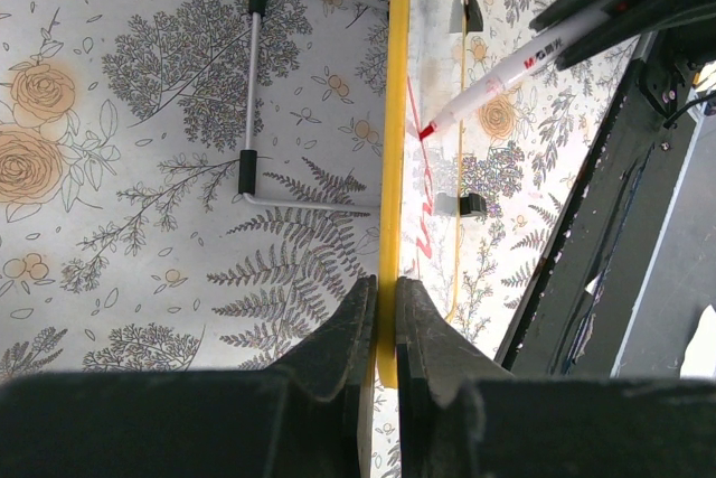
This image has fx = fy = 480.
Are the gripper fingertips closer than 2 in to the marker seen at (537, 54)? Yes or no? no
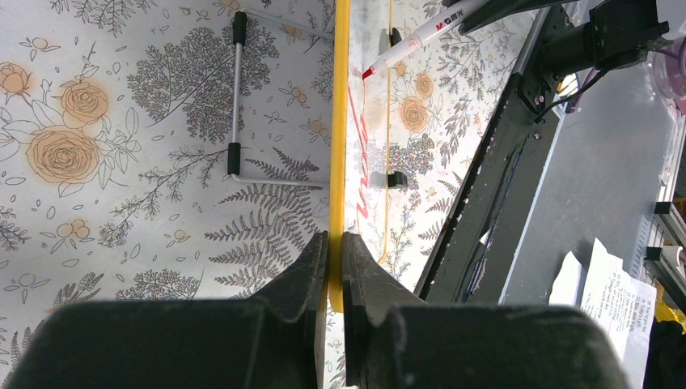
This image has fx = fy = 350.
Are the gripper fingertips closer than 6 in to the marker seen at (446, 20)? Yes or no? yes
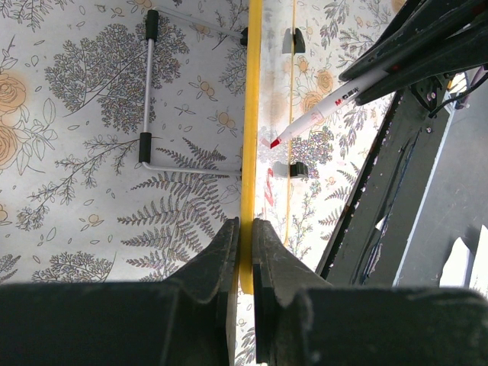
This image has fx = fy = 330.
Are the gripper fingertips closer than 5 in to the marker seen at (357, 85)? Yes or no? yes
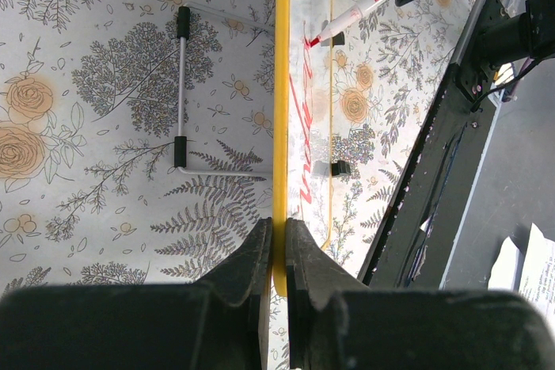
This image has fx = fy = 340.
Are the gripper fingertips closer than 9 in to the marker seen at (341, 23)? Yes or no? yes
